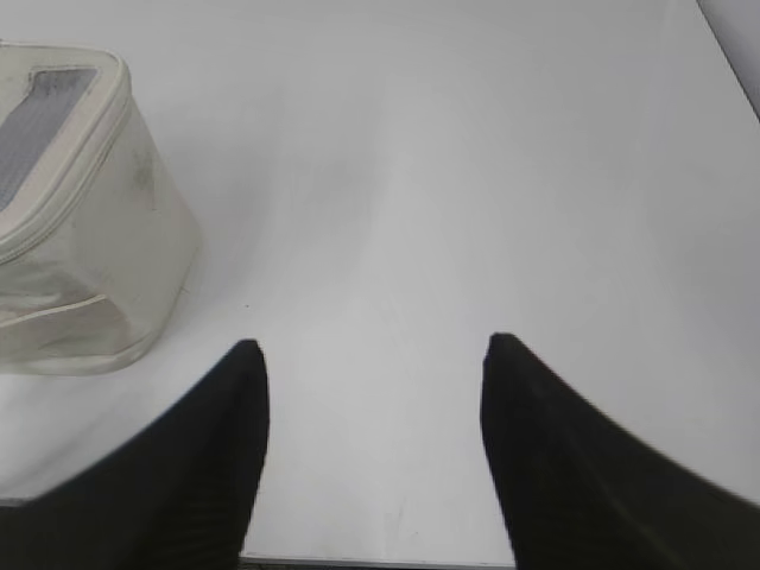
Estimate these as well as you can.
The image puts the bag at (95, 236) at a depth of twelve inches.
Taken left-right from the claw, the bag at (95, 236) is located five inches left.
